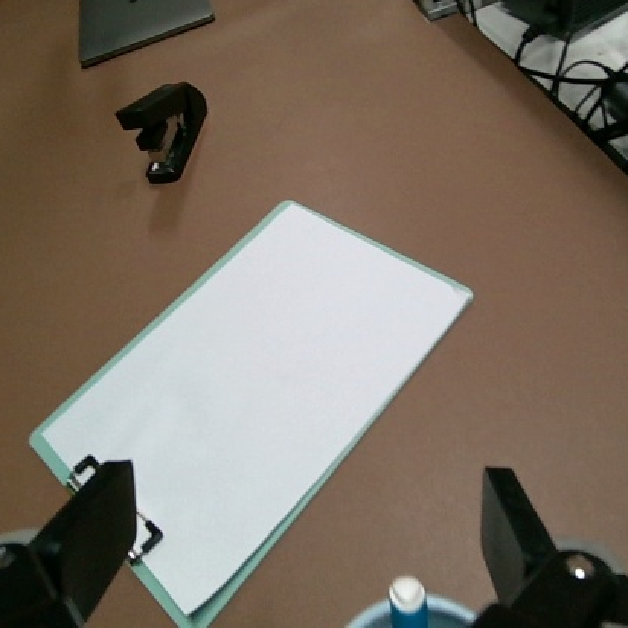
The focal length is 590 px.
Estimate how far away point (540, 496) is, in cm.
36.7
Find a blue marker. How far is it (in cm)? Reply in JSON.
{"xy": [407, 602], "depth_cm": 24.0}
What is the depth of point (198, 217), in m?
0.602
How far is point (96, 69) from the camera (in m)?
0.863
